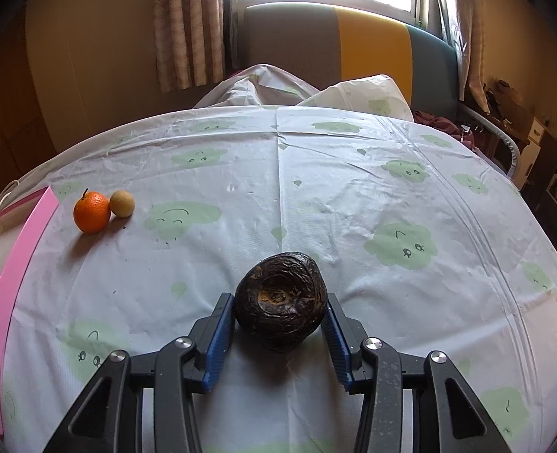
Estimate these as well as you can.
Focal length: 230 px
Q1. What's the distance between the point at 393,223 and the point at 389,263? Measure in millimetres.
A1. 41 mm

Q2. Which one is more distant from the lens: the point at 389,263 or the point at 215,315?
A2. the point at 389,263

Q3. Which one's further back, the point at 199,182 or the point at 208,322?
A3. the point at 199,182

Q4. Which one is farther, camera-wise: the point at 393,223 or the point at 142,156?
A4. the point at 142,156

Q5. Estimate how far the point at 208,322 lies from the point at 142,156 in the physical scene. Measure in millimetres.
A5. 259 mm

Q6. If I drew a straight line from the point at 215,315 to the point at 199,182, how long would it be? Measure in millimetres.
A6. 145 mm

